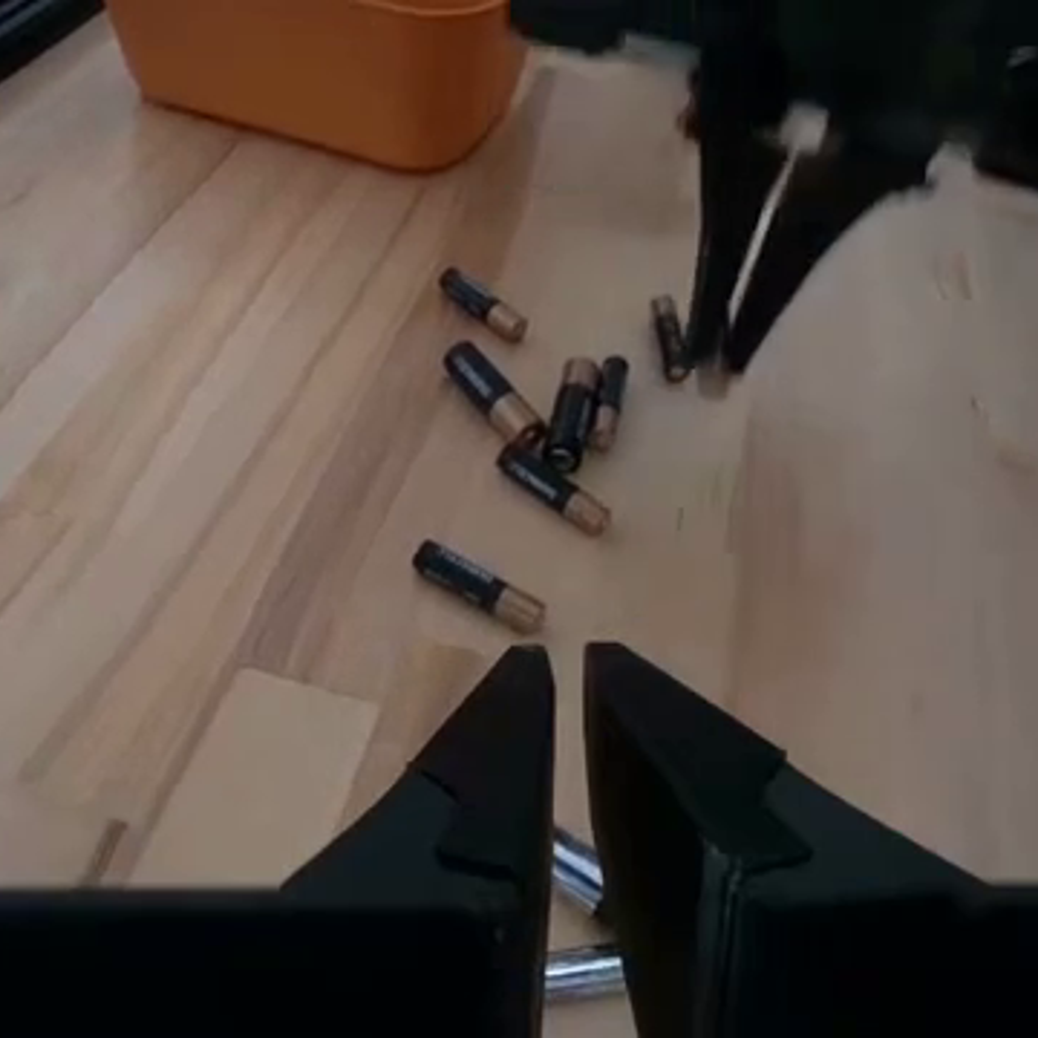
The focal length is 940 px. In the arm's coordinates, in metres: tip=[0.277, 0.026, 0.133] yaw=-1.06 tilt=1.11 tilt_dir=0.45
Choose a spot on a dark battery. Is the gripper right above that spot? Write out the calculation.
Dark battery: pixel (442, 563)
Going straight down, the gripper lands at: (440, 1033)
Error right in the picture ≈ -0.004 m
Error up in the picture ≈ 0.127 m
Picture right, in the arm's axes = (cos(yaw), sin(yaw)) = (cos(-1.06), sin(-1.06)) = (0.489, -0.872)
Picture up, in the arm's axes = (-sin(yaw), cos(yaw)) = (0.872, 0.489)
Move = error right × picture right + error up × picture up = -0.004 × (0.489, -0.872) + 0.127 × (0.872, 0.489) = (0.109, 0.066) m
Goal = tip + move = (0.277, 0.026) + (0.109, 0.066) = (0.386, 0.092) m
Length of the move = √(0.109² + 0.066²) = 0.127 m
Lined up (within 0.02 m)? 0.127 ≥ 0.02, so no
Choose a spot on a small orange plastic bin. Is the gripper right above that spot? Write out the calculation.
Small orange plastic bin: pixel (370, 76)
Going straight down, the gripper lands at: (440, 1033)
Error right in the picture ≈ -0.046 m
Error up in the picture ≈ 0.354 m
Picture right, in the arm's axes = (cos(yaw), sin(yaw)) = (cos(-1.06), sin(-1.06)) = (0.489, -0.872)
Picture up, in the arm's axes = (-sin(yaw), cos(yaw)) = (0.872, 0.489)
Move = error right × picture right + error up × picture up = -0.046 × (0.489, -0.872) + 0.354 × (0.872, 0.489) = (0.286, 0.213) m
Goal = tip + move = (0.277, 0.026) + (0.286, 0.213) = (0.563, 0.239) m
Length of the move = √(0.286² + 0.213²) = 0.357 m
Lined up (within 0.02 m)? 0.357 ≥ 0.02, so no
